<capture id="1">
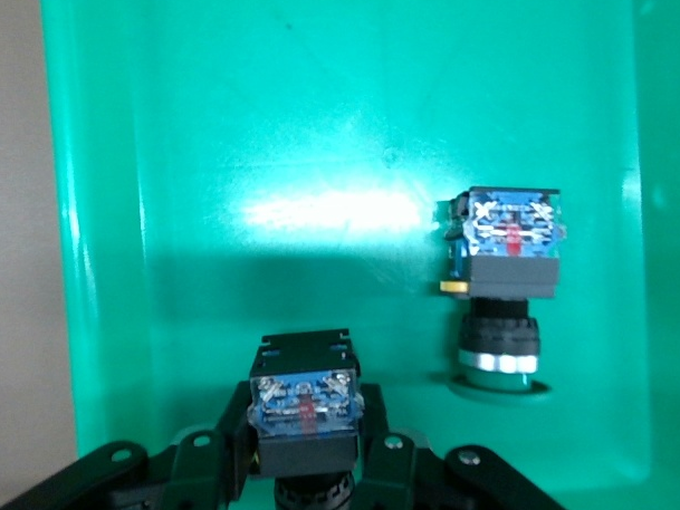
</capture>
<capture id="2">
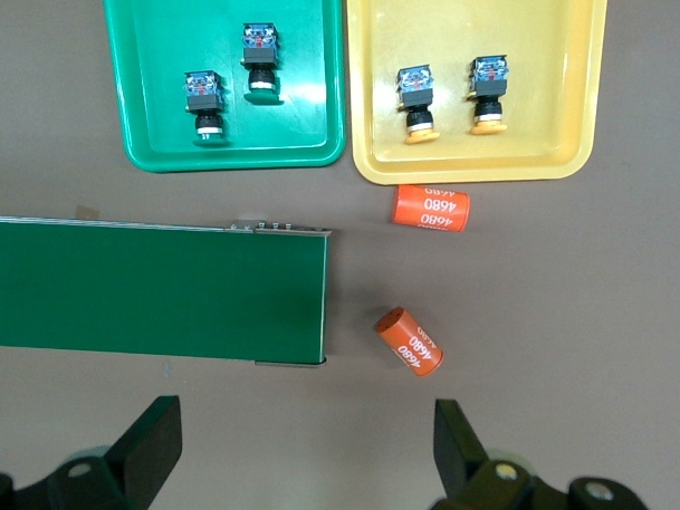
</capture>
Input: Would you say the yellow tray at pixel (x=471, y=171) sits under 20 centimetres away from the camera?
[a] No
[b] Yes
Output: a
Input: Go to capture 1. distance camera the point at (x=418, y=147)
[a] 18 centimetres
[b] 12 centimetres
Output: a
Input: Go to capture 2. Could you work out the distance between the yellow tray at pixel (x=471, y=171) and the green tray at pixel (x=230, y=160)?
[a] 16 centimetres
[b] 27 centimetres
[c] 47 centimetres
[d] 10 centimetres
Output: b
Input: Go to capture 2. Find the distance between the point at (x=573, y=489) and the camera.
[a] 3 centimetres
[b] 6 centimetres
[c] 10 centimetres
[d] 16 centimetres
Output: c
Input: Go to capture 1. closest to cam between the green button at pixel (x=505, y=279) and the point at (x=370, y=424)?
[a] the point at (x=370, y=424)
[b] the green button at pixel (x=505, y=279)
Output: a
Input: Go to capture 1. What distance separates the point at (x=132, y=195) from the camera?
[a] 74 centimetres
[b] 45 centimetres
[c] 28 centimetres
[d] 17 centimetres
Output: d
